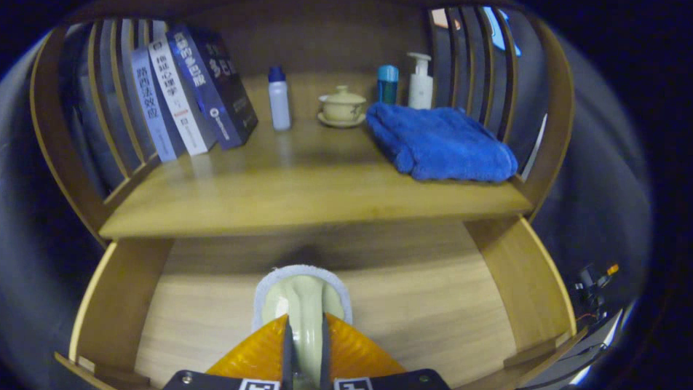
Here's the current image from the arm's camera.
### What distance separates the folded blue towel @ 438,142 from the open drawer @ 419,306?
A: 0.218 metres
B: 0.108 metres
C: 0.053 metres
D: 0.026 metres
A

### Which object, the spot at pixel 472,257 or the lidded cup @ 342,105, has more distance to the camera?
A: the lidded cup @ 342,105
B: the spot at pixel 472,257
A

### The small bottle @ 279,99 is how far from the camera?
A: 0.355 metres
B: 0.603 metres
A

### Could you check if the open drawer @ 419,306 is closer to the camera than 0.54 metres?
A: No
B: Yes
B

